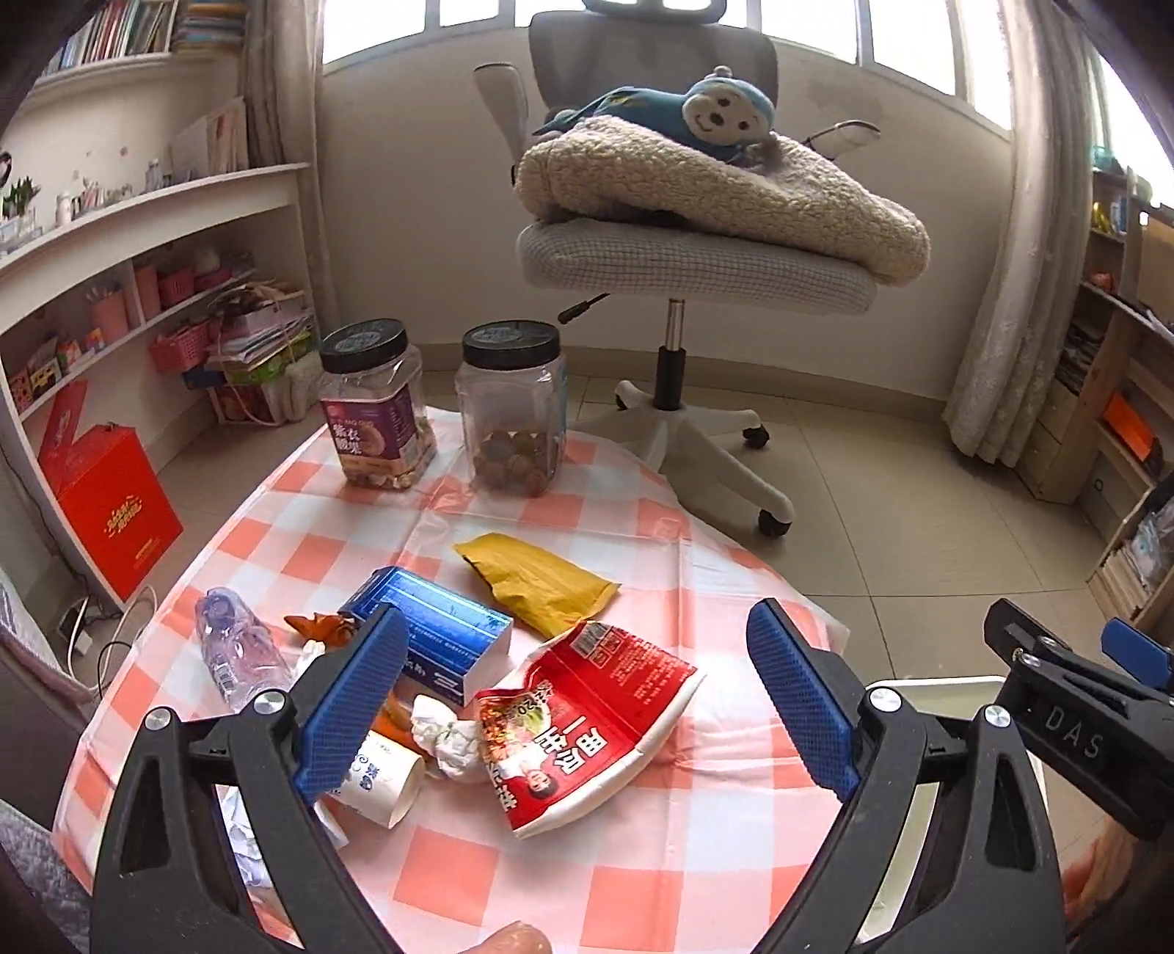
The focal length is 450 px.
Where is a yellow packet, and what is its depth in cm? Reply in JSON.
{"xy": [536, 584], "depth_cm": 35.1}
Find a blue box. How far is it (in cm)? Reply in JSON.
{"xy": [434, 632], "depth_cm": 28.7}
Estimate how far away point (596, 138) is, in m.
0.391
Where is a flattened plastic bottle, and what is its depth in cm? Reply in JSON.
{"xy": [235, 654], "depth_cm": 22.1}
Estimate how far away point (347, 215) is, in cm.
105.8
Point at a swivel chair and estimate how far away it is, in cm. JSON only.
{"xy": [690, 271], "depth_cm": 42.0}
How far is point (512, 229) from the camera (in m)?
1.083
